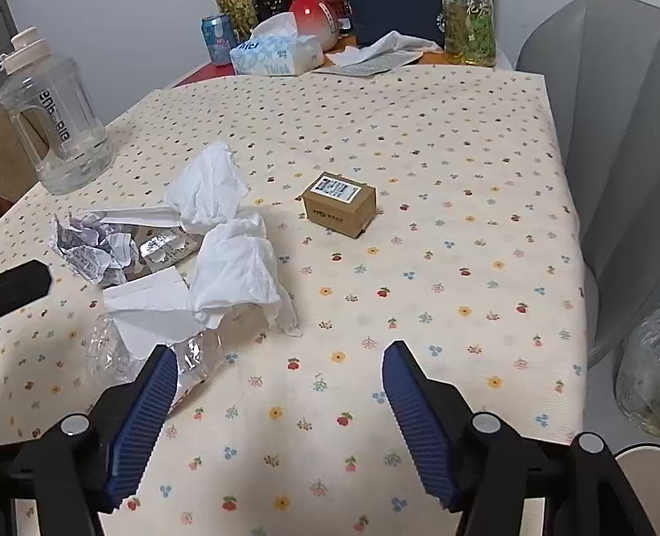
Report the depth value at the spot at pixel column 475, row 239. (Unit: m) ~0.266 metres
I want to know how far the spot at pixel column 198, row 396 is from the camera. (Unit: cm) ~20.6 centimetres
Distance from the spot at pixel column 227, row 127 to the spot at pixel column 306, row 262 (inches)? ~10.8 inches
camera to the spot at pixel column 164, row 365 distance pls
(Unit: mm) ~101 millimetres
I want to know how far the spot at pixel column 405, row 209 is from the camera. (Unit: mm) ~301 millimetres
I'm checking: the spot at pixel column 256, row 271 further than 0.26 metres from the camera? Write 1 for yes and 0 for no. 0
